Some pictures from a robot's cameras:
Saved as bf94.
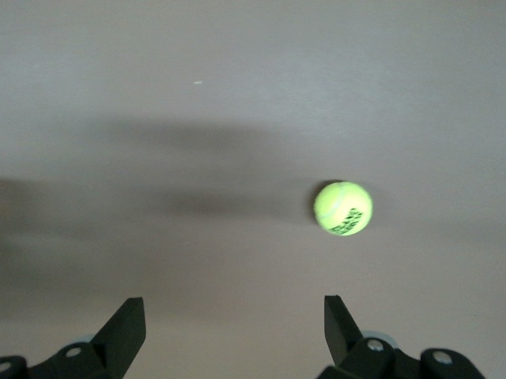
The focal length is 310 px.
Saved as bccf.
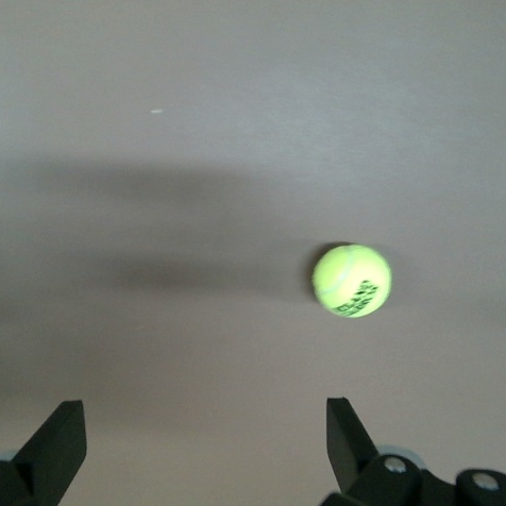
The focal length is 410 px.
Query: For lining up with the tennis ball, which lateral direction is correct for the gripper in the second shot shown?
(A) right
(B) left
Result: (A) right
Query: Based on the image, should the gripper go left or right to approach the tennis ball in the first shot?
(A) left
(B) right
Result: (B) right
